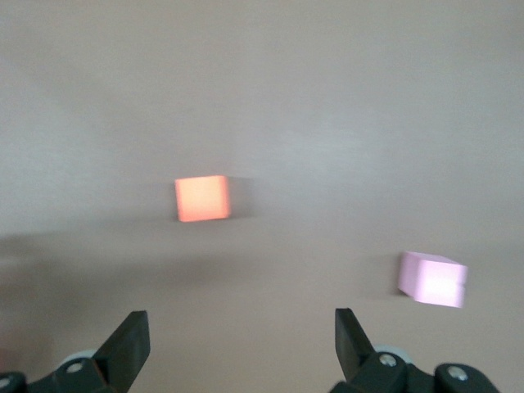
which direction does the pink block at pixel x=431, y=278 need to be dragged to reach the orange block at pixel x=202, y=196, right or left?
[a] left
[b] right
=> [a] left
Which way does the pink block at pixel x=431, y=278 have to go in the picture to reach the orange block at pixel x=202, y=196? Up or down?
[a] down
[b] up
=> [b] up
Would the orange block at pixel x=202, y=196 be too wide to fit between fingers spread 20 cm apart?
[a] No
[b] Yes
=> [a] No
